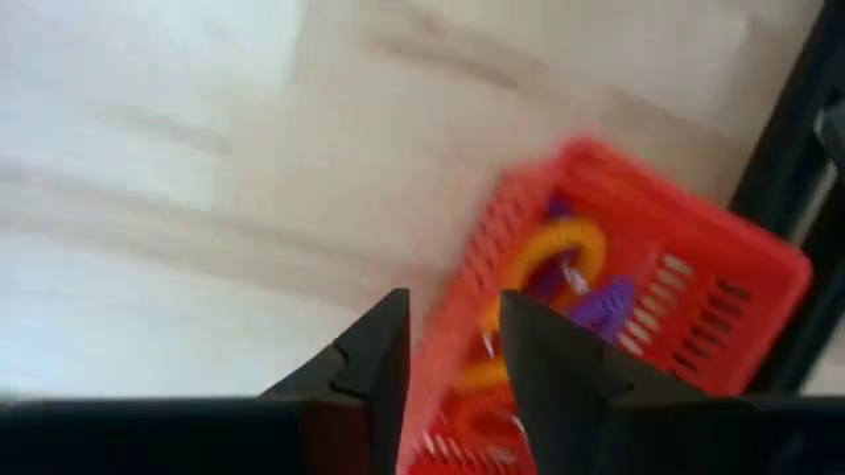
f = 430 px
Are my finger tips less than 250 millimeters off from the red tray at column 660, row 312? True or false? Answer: true
